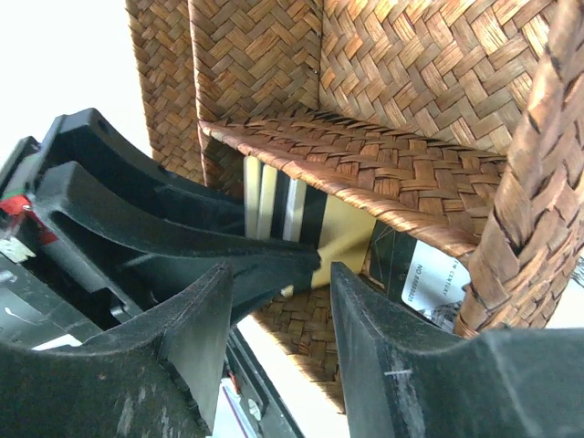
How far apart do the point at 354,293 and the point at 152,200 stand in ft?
0.371

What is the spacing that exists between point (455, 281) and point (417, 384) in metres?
0.140

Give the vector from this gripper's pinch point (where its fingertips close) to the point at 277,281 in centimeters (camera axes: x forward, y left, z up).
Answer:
(2.7, 0.3, -1.0)

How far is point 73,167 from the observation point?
0.388 feet

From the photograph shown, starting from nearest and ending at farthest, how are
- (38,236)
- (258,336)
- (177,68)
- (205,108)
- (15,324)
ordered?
1. (38,236)
2. (15,324)
3. (205,108)
4. (177,68)
5. (258,336)

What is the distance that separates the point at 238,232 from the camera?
19.3 centimetres

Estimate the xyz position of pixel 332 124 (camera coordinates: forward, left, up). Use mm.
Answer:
(193, -20, 52)

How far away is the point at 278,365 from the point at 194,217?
25.8cm

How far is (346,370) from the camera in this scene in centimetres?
10.7

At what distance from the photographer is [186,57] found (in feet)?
0.857

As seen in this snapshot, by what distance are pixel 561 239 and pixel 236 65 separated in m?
0.159

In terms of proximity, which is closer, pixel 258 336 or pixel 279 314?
pixel 279 314

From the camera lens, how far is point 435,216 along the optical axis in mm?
93

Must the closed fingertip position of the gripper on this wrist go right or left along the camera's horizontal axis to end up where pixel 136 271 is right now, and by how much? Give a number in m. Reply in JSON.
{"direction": "left", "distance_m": 0.056}

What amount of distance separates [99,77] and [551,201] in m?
0.512

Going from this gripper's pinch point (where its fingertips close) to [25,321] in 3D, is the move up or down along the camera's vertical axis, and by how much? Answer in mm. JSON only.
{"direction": "down", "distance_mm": 19}

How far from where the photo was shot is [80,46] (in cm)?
41.6

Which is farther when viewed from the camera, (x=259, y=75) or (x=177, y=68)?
(x=177, y=68)

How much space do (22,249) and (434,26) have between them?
17.6 cm

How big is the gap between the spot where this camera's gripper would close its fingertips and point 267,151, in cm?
4.8

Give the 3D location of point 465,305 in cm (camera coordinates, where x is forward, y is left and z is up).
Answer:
(8.3, -4.0, -2.0)

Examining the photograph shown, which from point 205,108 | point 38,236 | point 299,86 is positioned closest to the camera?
point 38,236

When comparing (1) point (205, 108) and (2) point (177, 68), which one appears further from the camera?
(2) point (177, 68)

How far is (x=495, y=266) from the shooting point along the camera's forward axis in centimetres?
7.5

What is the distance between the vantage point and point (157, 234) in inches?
5.37

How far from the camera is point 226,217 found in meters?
0.188

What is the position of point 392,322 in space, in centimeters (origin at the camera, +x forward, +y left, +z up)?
(8.3, -2.3, -2.3)
